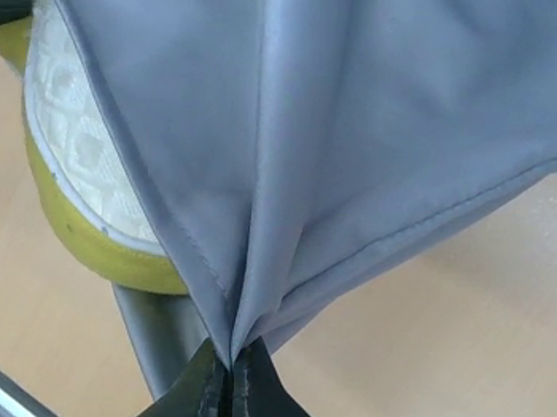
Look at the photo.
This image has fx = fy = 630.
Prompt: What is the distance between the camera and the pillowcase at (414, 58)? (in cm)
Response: 21.7 cm

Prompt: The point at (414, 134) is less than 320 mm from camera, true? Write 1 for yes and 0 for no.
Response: 1

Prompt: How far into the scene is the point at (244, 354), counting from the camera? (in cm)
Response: 12.5 cm

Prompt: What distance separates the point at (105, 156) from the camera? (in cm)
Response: 17.5 cm

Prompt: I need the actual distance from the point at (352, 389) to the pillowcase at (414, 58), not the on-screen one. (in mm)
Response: 200 mm

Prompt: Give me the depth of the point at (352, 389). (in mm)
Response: 347 mm

